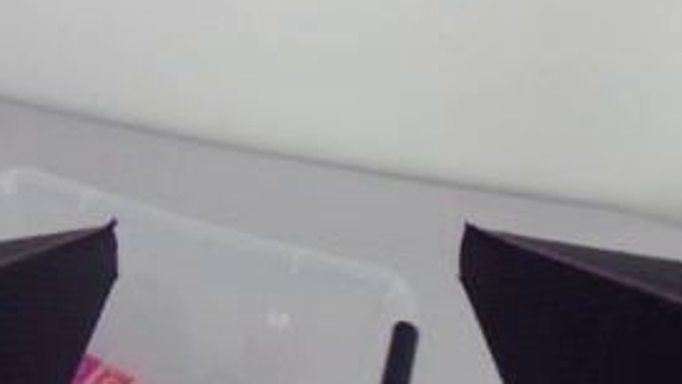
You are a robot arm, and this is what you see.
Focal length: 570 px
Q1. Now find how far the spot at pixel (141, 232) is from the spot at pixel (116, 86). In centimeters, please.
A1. 44.5 centimeters

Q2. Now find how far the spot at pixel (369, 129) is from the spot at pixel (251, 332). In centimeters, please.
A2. 39.0 centimeters

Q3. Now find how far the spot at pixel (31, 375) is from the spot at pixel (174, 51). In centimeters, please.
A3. 65.0 centimeters

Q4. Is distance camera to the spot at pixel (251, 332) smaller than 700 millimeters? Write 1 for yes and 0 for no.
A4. 1

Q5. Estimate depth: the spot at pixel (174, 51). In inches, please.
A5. 26.6 inches

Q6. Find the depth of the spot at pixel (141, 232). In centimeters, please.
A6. 34.2 centimeters

